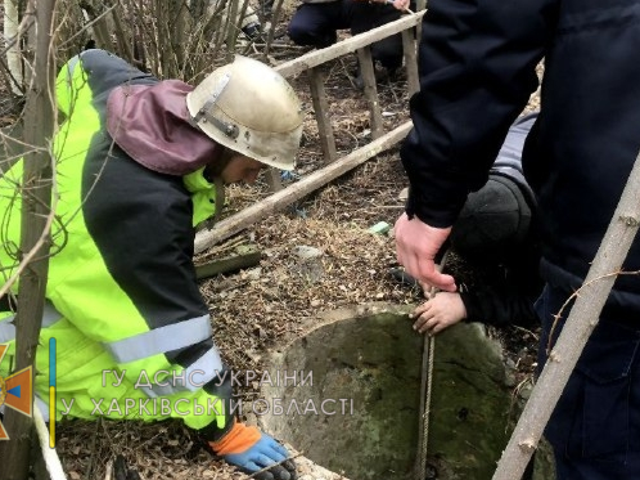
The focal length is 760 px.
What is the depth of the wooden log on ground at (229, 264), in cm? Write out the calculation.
Edges: (196, 273), (262, 255)
True span ≈ 32.1 cm
Span in pixels = √((262 - 196)² + (273 - 255)²) = 68 px
Depth = focal length · true span / span in pixels = 760 · 32.1 / 68 = 358.8 cm
